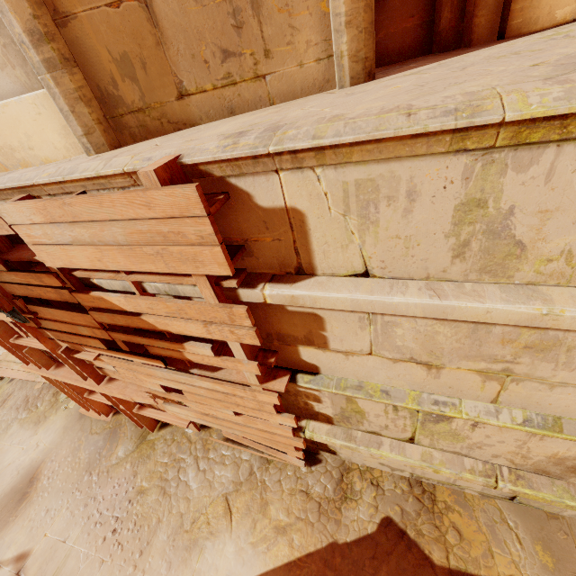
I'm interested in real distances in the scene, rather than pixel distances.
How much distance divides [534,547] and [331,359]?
2868 millimetres

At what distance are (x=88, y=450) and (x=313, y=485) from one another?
4.56 metres

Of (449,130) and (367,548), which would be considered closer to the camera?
(449,130)

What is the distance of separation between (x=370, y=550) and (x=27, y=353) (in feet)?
18.5

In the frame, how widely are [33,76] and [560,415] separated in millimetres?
5220

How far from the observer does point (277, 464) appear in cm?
423

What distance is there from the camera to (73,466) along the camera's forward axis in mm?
5426

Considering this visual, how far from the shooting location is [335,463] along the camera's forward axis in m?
4.00

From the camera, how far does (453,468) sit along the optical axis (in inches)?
110

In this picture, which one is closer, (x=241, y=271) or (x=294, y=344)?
(x=241, y=271)

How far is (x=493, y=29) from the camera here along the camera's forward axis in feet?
9.45

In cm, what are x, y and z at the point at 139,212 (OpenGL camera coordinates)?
(-90, 45, -174)

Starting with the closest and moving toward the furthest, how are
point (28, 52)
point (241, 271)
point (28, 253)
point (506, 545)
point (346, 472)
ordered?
point (241, 271) → point (28, 52) → point (28, 253) → point (506, 545) → point (346, 472)

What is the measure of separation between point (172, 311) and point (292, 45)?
251 centimetres

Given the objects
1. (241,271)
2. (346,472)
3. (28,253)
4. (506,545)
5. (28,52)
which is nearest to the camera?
(241,271)

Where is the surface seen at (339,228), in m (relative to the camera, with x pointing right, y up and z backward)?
(0.31, 0.35, -1.71)

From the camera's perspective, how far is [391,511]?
3.45 metres

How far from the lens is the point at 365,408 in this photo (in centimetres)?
286

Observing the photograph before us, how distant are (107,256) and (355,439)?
3.02 metres

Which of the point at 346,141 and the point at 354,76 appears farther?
the point at 354,76

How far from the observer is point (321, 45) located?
2.51m

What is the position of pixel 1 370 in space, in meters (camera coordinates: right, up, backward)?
(-8.63, -2.48, -8.67)

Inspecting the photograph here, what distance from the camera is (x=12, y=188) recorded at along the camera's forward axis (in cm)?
244
